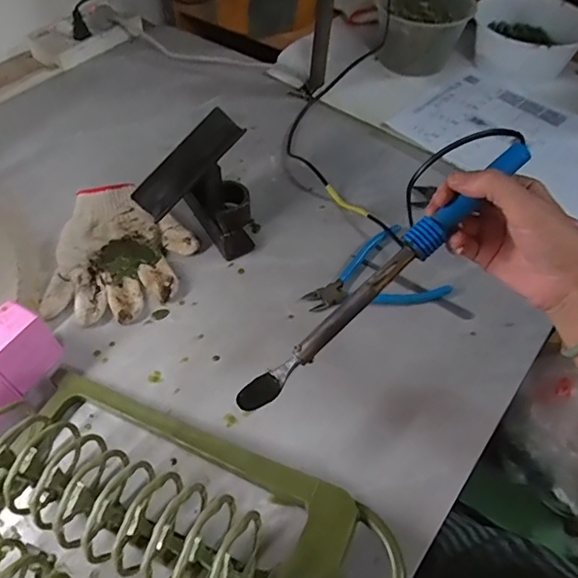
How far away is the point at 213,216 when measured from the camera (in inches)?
22.40

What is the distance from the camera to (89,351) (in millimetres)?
503

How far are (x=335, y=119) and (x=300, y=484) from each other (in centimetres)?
57.0

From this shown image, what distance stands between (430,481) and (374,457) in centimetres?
4.9

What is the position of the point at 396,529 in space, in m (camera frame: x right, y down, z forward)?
(0.083, 0.187, 0.395)

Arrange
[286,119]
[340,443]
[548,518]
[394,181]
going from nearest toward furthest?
[340,443]
[394,181]
[286,119]
[548,518]

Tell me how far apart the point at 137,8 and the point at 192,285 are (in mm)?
823

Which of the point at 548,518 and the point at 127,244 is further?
the point at 548,518

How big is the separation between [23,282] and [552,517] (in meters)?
1.12

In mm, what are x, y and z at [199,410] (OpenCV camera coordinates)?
(-82, 112, 468)

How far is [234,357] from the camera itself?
19.78 inches

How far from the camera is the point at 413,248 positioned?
0.38 metres

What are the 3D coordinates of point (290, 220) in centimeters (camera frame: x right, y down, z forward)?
(0.2, -8.3, 62.2)

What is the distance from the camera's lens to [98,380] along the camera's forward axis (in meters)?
0.49

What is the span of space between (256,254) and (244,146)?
21.7 cm

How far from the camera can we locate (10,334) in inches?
17.12

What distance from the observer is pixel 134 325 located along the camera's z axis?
523mm

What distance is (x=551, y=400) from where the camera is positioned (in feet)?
2.94

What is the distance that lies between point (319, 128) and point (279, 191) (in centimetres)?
16.9

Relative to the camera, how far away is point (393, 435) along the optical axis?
1.489 feet

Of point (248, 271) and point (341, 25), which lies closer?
point (248, 271)

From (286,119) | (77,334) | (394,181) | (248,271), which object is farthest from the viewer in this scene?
(286,119)

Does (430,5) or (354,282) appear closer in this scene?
(354,282)
